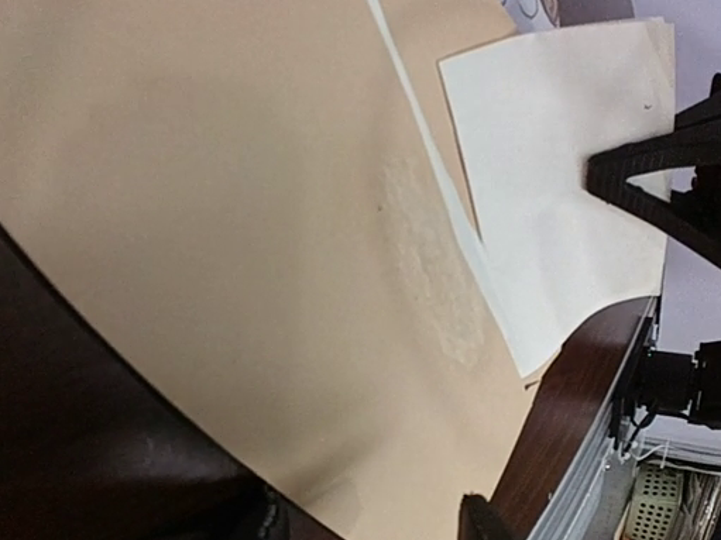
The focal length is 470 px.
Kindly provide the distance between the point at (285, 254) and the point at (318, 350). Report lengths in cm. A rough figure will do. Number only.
2
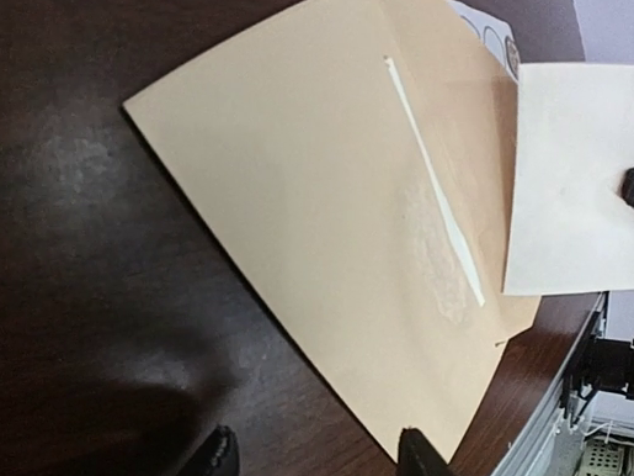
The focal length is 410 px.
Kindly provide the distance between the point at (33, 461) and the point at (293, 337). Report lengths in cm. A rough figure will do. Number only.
8
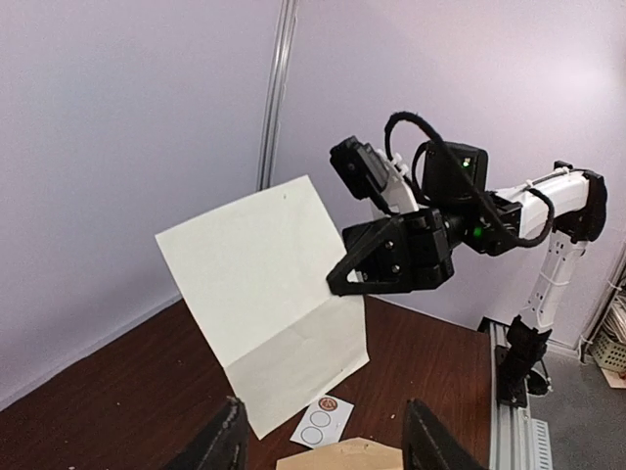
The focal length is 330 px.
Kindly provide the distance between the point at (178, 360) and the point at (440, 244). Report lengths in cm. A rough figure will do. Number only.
50
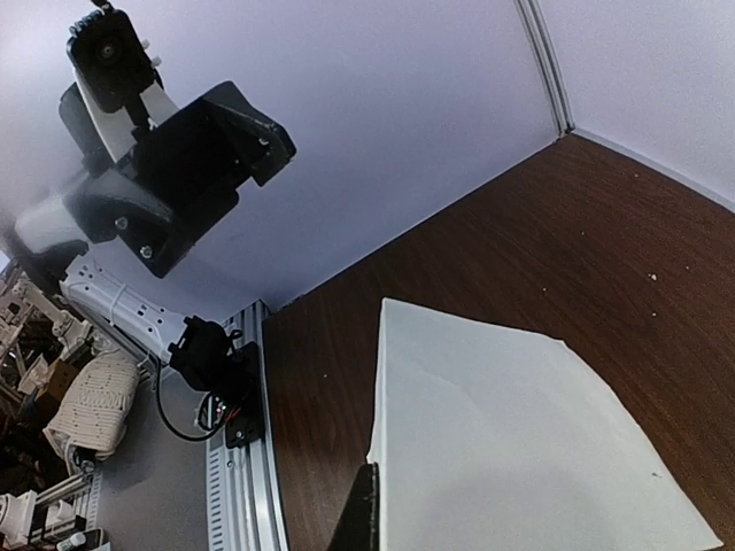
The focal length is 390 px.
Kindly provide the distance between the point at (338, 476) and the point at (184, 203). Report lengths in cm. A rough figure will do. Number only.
35
